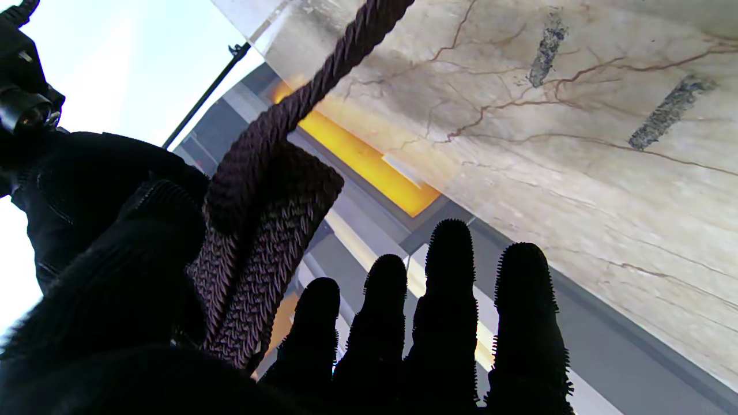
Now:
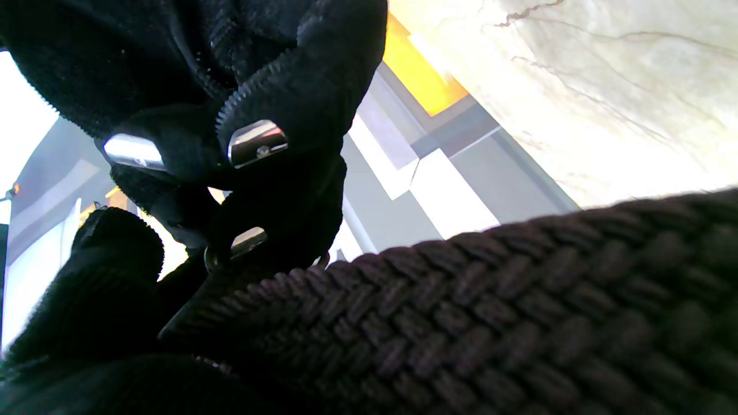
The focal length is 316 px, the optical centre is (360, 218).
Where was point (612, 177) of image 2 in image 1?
[576, 245]
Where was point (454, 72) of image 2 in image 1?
[424, 178]
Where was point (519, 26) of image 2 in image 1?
[458, 141]
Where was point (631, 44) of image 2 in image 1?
[535, 144]
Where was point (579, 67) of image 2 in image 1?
[510, 163]
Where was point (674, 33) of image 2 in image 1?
[557, 133]
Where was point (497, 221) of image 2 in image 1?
hidden
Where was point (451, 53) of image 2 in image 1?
[417, 165]
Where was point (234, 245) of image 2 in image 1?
moved
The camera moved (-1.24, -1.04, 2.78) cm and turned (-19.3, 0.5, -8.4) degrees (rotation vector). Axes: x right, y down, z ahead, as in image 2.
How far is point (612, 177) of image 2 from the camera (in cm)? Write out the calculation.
In image 1: (576, 245)
Lens distortion: small
With the camera's turn undone = (576, 245) rotated by (19.3, -0.5, 8.4) degrees = (576, 169)
Parallax in x = 576 - 612 = -36 px
Pixels from centre = 576 - 360 = 216 px
Depth = (focal length * move right - pixels from centre * move ahead) / parallax = (316 * (-1.24) - 216 * 2.78) / (-36) = (-391.84 - 600.48) / (-36) = -992.32 / (-36) = 27.6 cm
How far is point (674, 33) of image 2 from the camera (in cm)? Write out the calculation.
In image 1: (557, 133)
Lens distortion: too large to triangulate
Depth ≈ 13.4 cm
